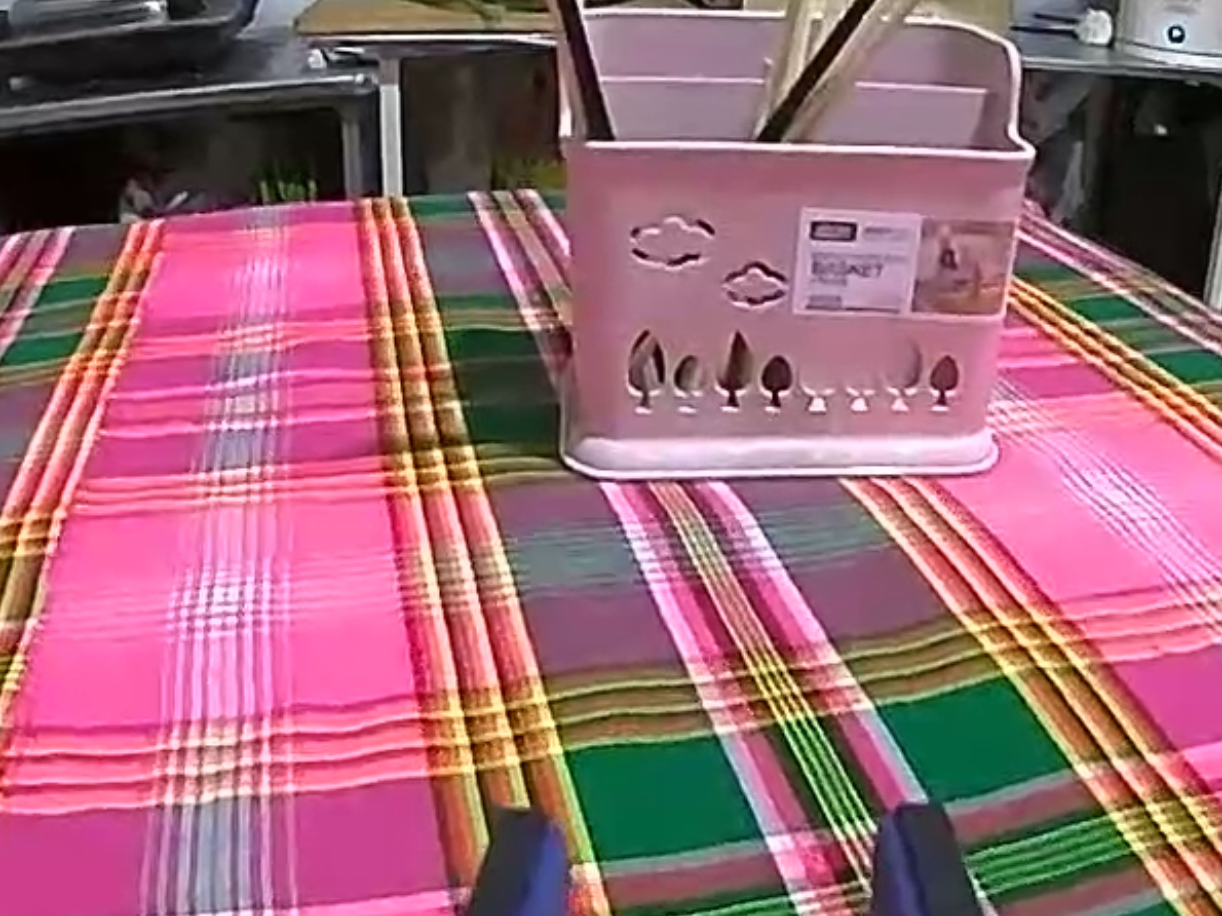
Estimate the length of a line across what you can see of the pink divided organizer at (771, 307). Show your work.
Actual size ≈ 13.9 cm
Opposite edges: (569, 243), (1015, 243)
Size in pixels = 1015 - 569 = 446 px
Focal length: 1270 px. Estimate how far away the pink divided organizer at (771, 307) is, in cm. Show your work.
Depth = focal length × actual size / size in pixels = 1270 × 13.9 / 446 = 39.6 cm
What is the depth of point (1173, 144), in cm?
165.0
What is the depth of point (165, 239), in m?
0.63
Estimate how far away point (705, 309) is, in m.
0.39
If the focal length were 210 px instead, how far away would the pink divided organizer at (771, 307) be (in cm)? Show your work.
Depth = focal length × actual size / size in pixels = 210 × 13.9 / 446 = 6.5 cm
